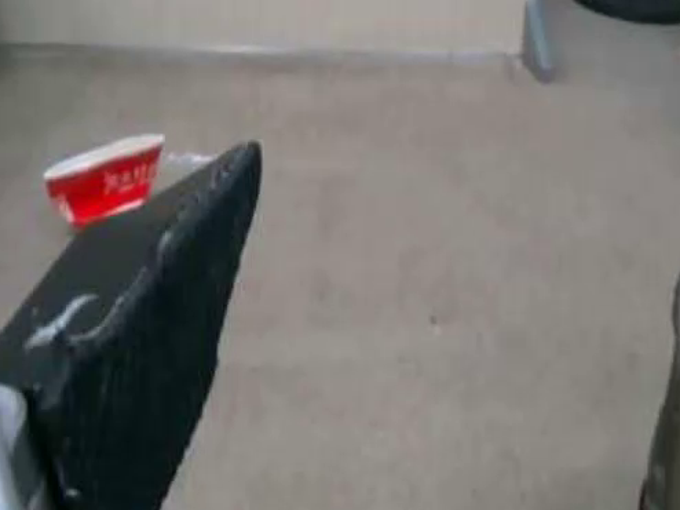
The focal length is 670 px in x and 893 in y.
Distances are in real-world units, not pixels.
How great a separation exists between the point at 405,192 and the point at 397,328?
285mm

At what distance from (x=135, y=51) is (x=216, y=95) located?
0.267m

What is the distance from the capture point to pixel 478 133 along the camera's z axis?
1.234 m

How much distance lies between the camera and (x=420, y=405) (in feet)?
2.409

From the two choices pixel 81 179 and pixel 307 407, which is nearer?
pixel 307 407

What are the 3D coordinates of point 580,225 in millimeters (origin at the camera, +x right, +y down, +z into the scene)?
(371, -32, 1004)

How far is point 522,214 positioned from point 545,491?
0.451 meters

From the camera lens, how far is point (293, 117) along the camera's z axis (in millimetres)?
1268

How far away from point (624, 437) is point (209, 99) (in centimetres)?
90.6

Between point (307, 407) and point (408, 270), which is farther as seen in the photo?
point (408, 270)

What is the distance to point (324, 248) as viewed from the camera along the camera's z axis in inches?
37.71

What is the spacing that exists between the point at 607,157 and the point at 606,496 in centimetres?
64.5

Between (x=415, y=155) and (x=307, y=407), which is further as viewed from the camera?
(x=415, y=155)

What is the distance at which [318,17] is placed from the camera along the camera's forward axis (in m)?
1.489

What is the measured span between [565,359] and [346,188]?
0.427 metres

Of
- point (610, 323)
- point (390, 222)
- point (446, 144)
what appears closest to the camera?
point (610, 323)

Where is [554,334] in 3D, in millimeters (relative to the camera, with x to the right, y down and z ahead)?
(268, 75, 824)

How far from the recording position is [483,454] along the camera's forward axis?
678 millimetres

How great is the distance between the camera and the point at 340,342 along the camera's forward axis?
32.06 inches

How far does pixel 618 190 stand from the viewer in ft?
3.556

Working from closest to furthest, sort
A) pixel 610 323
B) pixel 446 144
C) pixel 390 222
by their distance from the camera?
pixel 610 323 < pixel 390 222 < pixel 446 144

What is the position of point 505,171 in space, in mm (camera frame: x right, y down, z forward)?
(284, -106, 1127)

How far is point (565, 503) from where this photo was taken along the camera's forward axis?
638 mm
